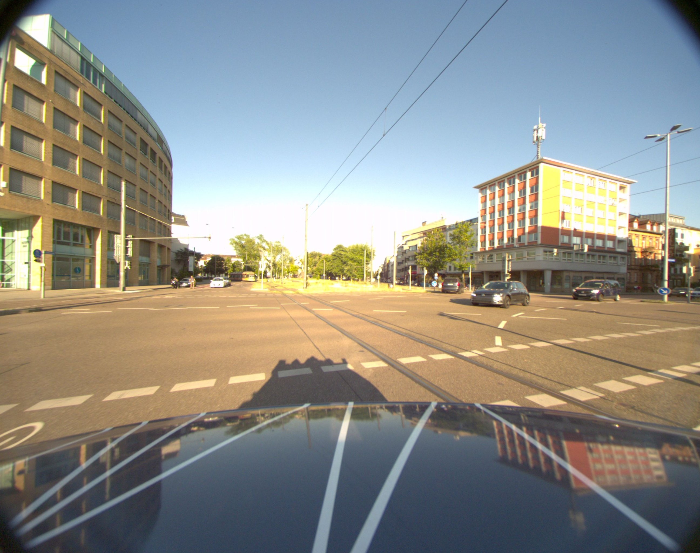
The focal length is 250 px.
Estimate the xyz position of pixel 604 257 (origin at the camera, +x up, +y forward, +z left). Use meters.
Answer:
(4.28, 48.14, -49.54)

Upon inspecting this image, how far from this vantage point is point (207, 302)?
606 inches

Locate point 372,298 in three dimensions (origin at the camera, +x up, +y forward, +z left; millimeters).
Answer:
(-1514, 18965, -1598)

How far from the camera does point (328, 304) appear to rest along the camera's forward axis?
15298 mm

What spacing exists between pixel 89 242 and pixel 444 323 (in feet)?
139

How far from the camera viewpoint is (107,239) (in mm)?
28700

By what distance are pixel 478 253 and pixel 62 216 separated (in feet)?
207

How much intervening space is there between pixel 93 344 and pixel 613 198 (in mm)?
74506

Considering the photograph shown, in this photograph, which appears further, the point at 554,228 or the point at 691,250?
the point at 691,250

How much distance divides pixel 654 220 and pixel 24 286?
108080mm

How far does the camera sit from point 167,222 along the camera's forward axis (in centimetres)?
4383

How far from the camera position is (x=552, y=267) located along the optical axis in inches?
1662

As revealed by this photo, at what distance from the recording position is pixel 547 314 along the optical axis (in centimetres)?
1156

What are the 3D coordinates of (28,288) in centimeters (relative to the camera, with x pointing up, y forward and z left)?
(-87, 2322, 3052)

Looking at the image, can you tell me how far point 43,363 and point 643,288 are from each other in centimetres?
8185

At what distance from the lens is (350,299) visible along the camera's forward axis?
18090 mm

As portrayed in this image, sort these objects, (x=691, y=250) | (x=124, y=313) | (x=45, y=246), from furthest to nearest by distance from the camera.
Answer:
1. (x=691, y=250)
2. (x=45, y=246)
3. (x=124, y=313)

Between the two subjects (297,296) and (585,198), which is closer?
(297,296)

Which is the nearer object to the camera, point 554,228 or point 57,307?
point 57,307

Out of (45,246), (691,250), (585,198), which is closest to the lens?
(45,246)

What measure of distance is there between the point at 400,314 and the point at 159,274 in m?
47.3

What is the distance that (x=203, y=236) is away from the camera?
94.0 ft

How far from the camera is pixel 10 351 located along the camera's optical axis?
5493 millimetres
